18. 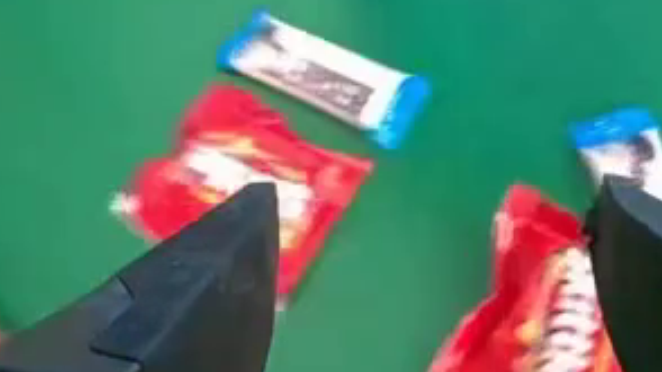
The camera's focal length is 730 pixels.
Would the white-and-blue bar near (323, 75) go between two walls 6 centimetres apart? Yes
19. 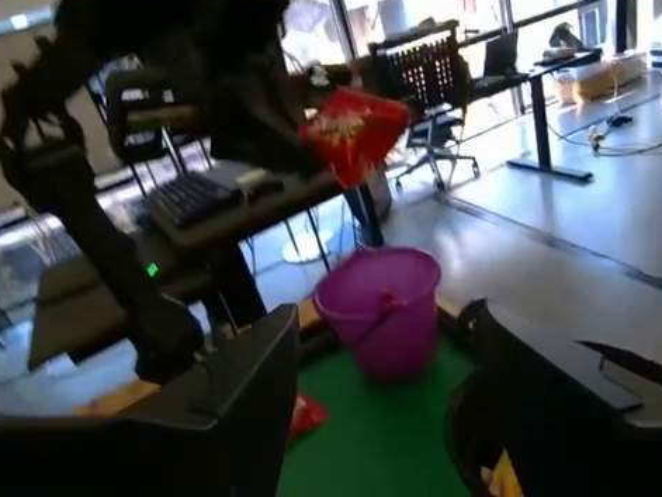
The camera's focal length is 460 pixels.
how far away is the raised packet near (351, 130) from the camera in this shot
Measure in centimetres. ~25.8 centimetres
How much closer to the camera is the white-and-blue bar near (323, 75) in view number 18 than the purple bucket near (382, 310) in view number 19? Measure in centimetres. 19.2 centimetres
